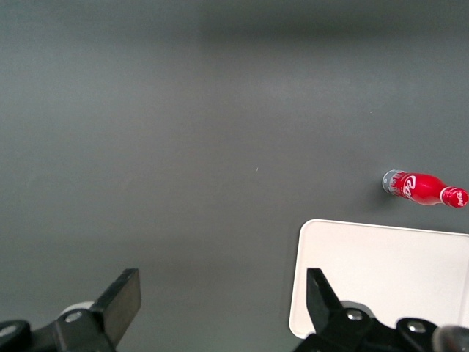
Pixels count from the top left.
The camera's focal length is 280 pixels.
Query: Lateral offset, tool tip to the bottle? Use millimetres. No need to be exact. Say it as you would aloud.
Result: right by three hundred four millimetres
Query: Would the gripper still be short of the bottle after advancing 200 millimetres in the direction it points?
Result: yes
